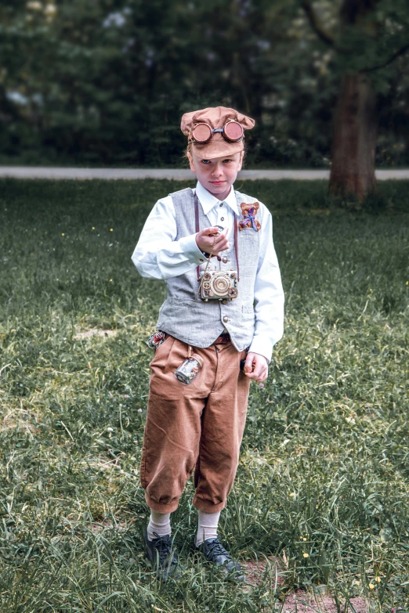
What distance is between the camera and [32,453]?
3385mm

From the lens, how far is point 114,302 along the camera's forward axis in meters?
5.45

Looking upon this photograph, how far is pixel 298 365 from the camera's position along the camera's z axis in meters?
4.38

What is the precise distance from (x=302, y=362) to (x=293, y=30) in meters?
8.62

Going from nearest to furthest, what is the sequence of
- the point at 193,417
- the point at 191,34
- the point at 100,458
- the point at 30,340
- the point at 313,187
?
the point at 193,417, the point at 100,458, the point at 30,340, the point at 191,34, the point at 313,187

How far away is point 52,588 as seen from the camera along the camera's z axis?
2.39 metres

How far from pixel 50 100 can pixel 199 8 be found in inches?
104

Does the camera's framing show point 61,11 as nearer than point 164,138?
Yes

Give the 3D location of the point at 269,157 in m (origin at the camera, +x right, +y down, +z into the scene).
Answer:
(1.44, -3.32, 16.47)

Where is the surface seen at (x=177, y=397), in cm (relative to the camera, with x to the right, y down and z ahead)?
(-9, 29, 236)

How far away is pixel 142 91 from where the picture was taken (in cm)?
1309

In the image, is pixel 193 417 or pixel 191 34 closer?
pixel 193 417

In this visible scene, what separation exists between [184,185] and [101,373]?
10621 mm

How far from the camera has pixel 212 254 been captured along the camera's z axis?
7.54ft

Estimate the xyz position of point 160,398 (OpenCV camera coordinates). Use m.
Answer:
(-0.14, 0.30, 2.39)

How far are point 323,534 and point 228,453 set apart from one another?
1.88 ft

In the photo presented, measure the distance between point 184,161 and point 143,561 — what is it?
57.2 inches

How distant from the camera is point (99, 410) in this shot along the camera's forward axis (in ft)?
12.4

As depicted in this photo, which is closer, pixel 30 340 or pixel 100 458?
pixel 100 458

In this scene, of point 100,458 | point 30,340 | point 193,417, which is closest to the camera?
point 193,417

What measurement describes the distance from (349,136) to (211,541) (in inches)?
416

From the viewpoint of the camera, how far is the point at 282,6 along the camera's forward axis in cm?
1060

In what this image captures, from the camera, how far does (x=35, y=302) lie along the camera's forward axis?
17.6 feet
